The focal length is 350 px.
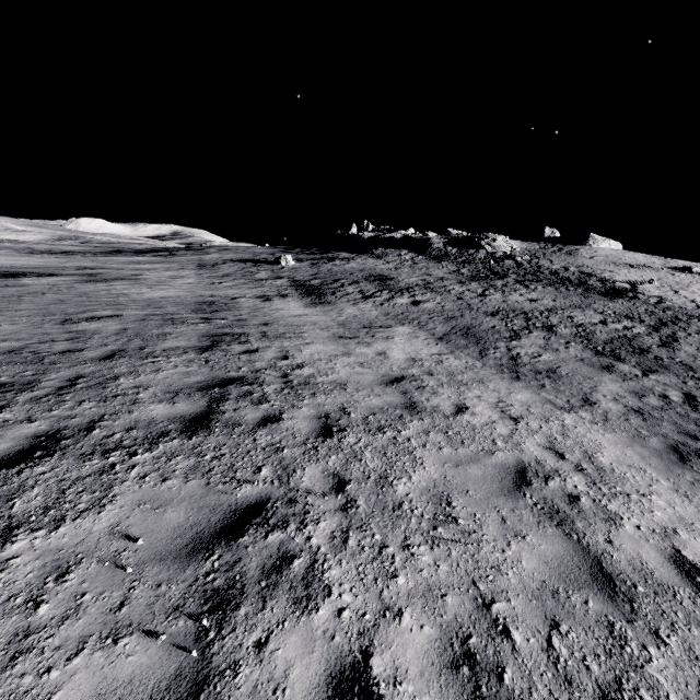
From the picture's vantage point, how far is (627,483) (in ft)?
18.4

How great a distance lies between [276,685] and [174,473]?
2795 mm

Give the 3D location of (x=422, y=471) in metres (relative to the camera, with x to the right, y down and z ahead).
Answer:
(1.08, 1.81, 5.20)

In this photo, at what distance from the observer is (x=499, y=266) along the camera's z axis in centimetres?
3778

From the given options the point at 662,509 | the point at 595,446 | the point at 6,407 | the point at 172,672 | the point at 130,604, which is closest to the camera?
the point at 172,672

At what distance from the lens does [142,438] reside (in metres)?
5.21

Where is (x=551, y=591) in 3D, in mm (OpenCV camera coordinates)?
(2029, 2425, 3520)

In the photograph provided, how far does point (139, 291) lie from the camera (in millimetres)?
17438

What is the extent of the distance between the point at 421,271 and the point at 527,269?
1172cm

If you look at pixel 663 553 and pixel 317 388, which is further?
pixel 317 388

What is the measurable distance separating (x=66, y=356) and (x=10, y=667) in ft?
23.8

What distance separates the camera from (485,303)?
20781 millimetres

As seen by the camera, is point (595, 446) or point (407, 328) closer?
point (595, 446)

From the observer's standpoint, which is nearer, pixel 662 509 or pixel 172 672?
pixel 172 672

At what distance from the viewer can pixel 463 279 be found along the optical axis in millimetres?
29719

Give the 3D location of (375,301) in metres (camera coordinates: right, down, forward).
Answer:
(1.52, -2.87, 20.67)

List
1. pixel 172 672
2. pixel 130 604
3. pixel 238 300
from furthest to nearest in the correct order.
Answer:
pixel 238 300, pixel 130 604, pixel 172 672

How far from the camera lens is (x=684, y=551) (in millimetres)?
4258

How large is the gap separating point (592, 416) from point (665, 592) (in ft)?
17.8

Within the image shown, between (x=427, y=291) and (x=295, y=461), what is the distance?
67.4ft

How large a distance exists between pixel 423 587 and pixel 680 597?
271 centimetres

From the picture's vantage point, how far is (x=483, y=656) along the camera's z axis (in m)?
2.87

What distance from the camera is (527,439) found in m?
6.61
